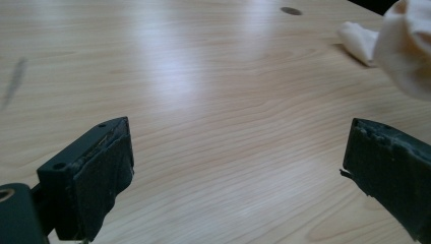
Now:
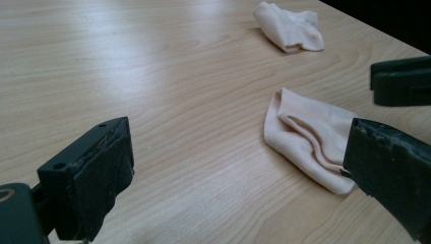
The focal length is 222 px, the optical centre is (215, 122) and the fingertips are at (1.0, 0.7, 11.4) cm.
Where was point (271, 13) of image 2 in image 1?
[356, 32]
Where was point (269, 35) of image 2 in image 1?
[352, 50]
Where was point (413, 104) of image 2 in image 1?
out of view
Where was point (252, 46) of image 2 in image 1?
[336, 59]
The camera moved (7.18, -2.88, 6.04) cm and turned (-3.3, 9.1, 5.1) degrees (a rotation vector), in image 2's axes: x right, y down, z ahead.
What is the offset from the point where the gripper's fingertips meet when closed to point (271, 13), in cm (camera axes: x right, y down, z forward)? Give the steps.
Match in image 1: (356, 32)
Lens distortion: small
Without the rotation = (356, 32) rotated by (3.3, -9.1, -5.1) degrees = (305, 15)
Shift in x = 305 - 271 = 34 px
Pixels from centre = 305 - 215 = 90 px
Depth = (focal length * move right - pixels from centre * move ahead) / shift = (222 * 7.18 - 90 * 6.04) / 34 = (1593.96 - 543.6) / 34 = 1050.36 / 34 = 30.9 cm
Right of the camera ≈ 7.9 cm
Down from the camera ≈ -15.3 cm
From the fingertips = (right, down, depth) - fingertips = (7.9, -15.3, 30.9) - (1.0, 0.7, 11.4) = (6.9, -16.0, 19.5) cm
Between the fingers? no
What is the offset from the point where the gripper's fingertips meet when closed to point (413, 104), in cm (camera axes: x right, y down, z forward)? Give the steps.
Match in image 1: out of view, so can't triangulate
Estimated depth ≈ 14.9 cm
Right of the camera = (x - centre x) * depth / focal length = (413 - 215) * 14.9 / 222 = 13.3 cm
Down from the camera = (y - centre y) * depth / focal length = (104 - 122) * 14.9 / 222 = -1.2 cm
From the fingertips = (right, down, depth) - fingertips = (13.3, -1.2, 14.9) - (1.0, 0.7, 11.4) = (12.3, -1.9, 3.5) cm
Between the fingers? no
